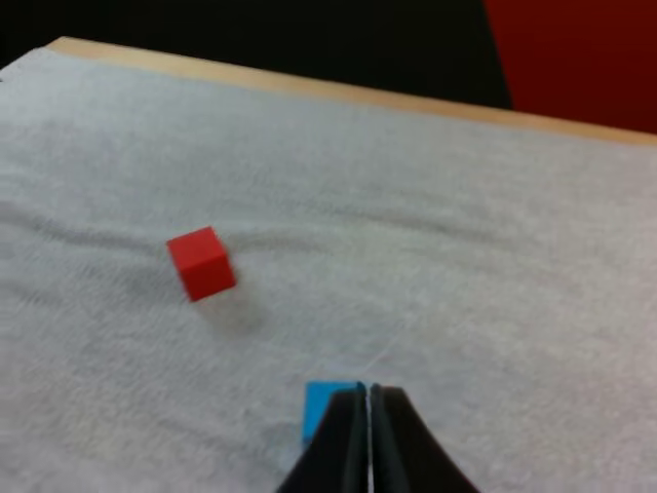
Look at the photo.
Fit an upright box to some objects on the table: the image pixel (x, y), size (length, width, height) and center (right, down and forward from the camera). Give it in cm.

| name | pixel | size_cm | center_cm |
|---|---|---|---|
| red cube | [200, 259] | [4.1, 4.0, 3.5] | [-10.2, 1.6, 50.7] |

